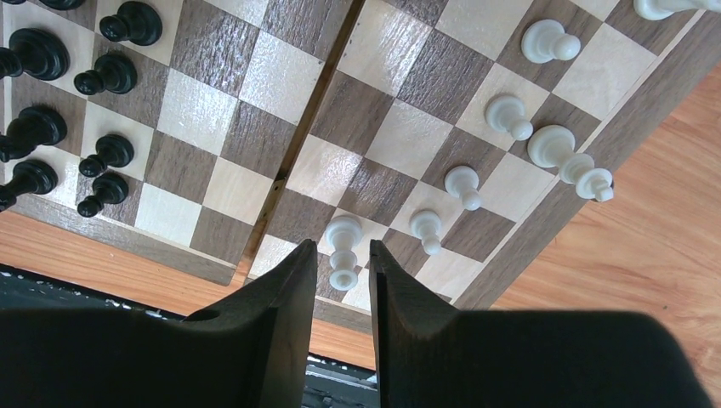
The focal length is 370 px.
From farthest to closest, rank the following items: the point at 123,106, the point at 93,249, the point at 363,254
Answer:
the point at 93,249 → the point at 363,254 → the point at 123,106

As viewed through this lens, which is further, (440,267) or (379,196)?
(440,267)

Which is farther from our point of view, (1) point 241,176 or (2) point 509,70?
(1) point 241,176

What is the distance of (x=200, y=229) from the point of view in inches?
7.64

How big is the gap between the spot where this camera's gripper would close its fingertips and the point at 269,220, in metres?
0.058

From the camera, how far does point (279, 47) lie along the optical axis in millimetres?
146

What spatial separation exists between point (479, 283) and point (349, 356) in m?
0.131

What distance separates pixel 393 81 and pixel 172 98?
0.315 ft

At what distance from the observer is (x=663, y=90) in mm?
156

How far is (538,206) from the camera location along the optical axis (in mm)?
187

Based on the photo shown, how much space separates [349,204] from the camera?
0.184 m

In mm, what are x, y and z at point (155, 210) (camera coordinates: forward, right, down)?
(189, -105, 4)

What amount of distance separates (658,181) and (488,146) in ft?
0.390

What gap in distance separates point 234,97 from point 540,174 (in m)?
0.147

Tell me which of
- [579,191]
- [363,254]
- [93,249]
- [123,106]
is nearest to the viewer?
[579,191]

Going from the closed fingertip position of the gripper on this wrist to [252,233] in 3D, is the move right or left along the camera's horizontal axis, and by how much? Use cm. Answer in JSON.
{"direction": "left", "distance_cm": 5.1}

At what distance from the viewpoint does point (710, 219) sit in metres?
0.220

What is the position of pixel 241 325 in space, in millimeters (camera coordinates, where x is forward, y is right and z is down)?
(63, -20, 21)

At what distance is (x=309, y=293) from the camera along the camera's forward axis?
0.409ft

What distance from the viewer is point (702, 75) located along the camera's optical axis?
15.3 cm

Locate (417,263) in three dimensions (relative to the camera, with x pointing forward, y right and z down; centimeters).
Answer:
(20.6, 3.4, 3.5)

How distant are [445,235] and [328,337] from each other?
137 millimetres

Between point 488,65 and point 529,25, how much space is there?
0.020 meters

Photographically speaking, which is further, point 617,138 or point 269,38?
point 617,138

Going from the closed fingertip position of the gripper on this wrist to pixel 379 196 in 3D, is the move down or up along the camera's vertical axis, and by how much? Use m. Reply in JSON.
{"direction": "up", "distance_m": 0.022}

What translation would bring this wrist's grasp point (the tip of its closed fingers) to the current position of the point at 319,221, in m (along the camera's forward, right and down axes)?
(0.040, -0.014, -0.010)

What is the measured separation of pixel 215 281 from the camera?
0.700 feet
